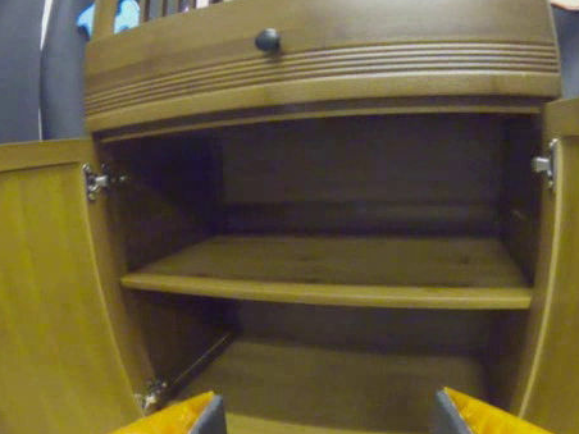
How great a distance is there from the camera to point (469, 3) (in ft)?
1.07

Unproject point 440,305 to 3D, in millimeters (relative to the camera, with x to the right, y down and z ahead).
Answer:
(157, 105, 399)

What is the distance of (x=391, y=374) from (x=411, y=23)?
26.12 inches

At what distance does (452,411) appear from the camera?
11.7 cm

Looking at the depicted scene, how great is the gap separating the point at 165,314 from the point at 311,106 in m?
0.48

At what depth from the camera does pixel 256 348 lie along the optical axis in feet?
2.83

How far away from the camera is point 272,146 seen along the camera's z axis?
79.0cm

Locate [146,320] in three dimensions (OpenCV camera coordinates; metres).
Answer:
(-0.236, 0.187, 0.619)

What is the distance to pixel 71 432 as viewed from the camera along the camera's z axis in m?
0.43

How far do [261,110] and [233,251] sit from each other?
306 millimetres

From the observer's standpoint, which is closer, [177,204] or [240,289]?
[240,289]

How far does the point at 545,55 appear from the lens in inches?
12.16

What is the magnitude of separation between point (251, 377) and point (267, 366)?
0.05 meters

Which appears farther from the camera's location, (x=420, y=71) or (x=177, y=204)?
(x=177, y=204)

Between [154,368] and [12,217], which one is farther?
[154,368]

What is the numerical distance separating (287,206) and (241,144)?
6.75 inches

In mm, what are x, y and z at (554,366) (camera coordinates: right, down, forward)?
(249, 160, 305)

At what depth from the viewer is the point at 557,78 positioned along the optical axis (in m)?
0.31

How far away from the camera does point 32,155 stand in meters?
0.42

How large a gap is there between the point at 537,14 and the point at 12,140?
3.903 feet

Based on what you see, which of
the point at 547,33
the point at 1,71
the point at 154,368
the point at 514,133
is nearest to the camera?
the point at 547,33

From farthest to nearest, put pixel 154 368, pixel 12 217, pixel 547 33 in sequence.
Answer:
pixel 154 368 > pixel 12 217 > pixel 547 33

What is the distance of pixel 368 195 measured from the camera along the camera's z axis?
0.75 metres
